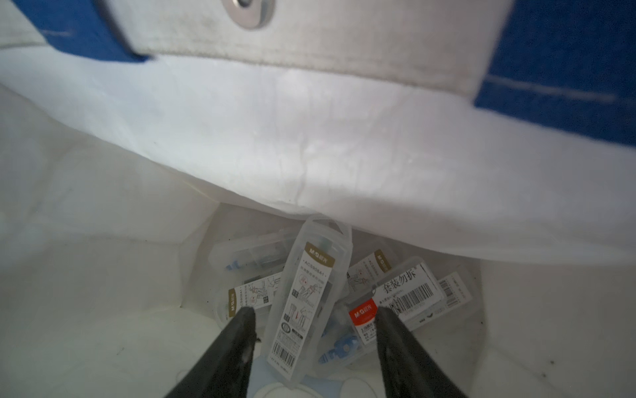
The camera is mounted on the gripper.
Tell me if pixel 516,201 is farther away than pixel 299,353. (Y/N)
N
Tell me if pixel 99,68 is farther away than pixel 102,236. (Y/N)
N
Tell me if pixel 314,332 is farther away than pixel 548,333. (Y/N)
Y
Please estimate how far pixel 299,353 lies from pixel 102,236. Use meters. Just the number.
0.158
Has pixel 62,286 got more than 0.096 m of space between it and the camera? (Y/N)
Y
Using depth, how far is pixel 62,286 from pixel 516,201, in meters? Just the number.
0.224
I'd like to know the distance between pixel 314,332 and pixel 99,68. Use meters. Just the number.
0.184
